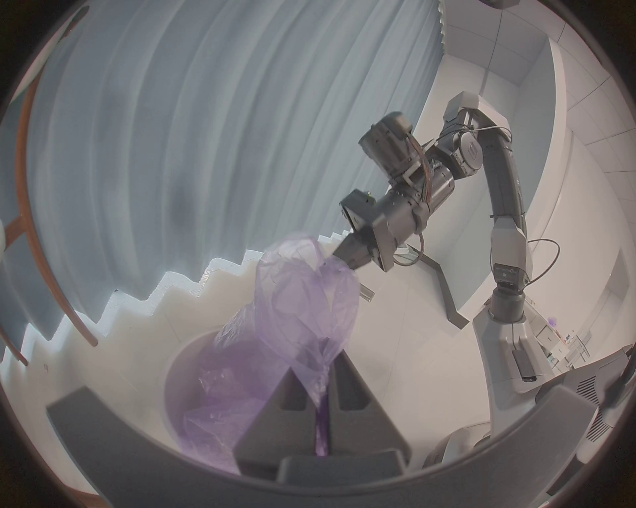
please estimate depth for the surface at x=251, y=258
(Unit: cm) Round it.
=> 85 centimetres.
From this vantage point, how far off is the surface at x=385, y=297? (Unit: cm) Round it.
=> 98 centimetres.
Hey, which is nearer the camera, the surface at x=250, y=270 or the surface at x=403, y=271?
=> The surface at x=250, y=270.
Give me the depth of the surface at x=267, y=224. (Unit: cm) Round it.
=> 79 centimetres.
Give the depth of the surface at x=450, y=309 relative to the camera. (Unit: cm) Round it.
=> 104 centimetres.
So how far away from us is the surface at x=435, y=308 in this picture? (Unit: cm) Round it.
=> 107 centimetres.
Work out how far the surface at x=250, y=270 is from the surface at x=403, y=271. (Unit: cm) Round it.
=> 129 centimetres.
